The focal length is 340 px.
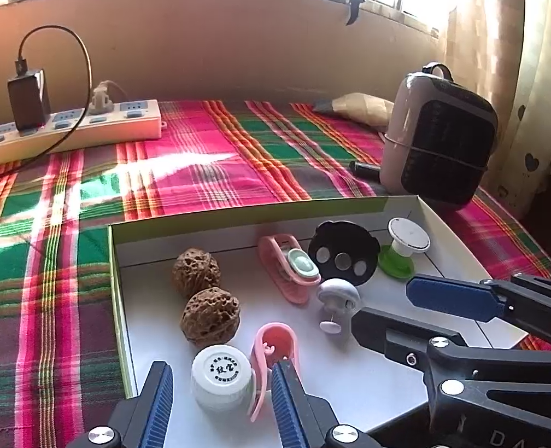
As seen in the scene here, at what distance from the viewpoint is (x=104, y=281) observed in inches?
7.21

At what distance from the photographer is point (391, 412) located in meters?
0.151

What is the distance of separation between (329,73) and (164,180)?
43.7 cm

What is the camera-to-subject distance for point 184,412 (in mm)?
131

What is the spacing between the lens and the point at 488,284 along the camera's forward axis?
15.0cm

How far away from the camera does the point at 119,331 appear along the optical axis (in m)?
0.123

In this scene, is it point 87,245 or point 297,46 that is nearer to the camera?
point 87,245

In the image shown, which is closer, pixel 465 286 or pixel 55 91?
pixel 465 286

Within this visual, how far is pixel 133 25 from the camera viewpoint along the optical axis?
426mm

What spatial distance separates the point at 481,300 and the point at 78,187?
12.07 inches

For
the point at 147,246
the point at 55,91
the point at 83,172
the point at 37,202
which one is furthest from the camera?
the point at 55,91

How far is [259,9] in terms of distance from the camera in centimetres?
47.6

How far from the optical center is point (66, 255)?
193 mm

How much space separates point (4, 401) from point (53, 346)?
0.043m

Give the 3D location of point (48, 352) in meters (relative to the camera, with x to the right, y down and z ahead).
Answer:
(-0.119, 0.065, 0.140)

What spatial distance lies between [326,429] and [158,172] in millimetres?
265

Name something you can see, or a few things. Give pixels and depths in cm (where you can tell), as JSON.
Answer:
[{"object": "pink clip", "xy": [267, 358]}, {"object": "white bottle cap", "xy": [223, 374], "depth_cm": 13.3}, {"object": "power strip", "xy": [56, 134], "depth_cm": 29.7}]

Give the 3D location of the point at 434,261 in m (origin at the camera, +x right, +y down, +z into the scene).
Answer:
(0.132, 0.026, 0.257)
